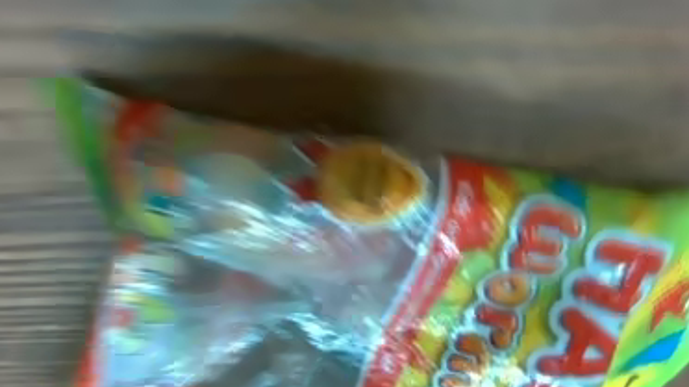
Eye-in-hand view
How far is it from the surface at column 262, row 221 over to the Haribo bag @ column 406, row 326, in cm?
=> 4 centimetres
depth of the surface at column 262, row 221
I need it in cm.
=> 13 centimetres
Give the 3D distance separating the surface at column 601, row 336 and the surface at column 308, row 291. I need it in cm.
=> 7 centimetres
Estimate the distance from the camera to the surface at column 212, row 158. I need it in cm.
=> 13 centimetres
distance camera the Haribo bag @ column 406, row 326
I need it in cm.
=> 14 centimetres
